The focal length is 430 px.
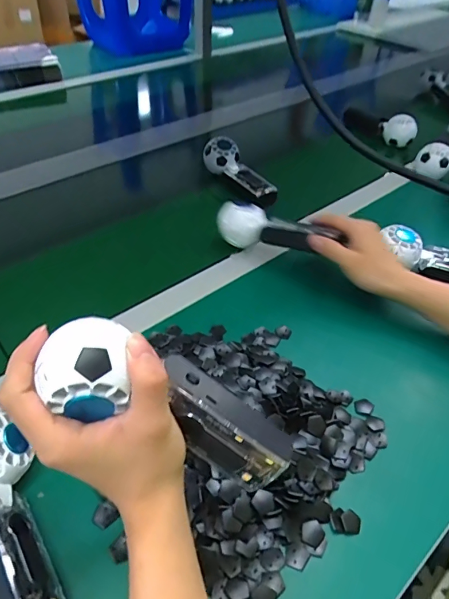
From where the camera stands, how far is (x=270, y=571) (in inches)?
13.28

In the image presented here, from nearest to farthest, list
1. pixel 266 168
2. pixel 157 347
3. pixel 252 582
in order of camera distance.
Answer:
pixel 252 582, pixel 157 347, pixel 266 168

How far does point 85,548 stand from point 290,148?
95.5 centimetres

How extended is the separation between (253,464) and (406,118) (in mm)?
833

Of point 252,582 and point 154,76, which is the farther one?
point 154,76

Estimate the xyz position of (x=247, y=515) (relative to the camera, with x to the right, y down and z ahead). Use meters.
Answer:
(0.019, 0.174, 0.350)

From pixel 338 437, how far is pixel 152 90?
1.575 m

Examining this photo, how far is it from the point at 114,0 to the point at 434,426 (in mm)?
1376

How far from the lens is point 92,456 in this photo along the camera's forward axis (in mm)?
246

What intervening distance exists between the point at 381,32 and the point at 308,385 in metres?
1.861

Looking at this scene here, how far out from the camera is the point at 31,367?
24.8cm

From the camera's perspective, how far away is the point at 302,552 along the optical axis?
348 mm

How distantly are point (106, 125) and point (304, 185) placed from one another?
86.7 cm

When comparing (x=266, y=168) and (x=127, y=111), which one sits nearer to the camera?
(x=266, y=168)

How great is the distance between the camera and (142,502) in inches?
10.30

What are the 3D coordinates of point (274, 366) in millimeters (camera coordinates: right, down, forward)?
(53, 72, 466)

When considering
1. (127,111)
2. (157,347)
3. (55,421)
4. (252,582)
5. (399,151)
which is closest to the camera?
(55,421)

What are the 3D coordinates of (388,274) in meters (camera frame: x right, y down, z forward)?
(0.190, -0.029, 0.503)

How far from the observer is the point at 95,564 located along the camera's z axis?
345 millimetres

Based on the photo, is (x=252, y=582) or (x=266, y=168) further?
(x=266, y=168)

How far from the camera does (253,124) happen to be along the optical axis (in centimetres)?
105.1

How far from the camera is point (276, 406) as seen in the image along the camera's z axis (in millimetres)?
416

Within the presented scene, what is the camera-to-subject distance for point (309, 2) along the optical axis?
2277 mm
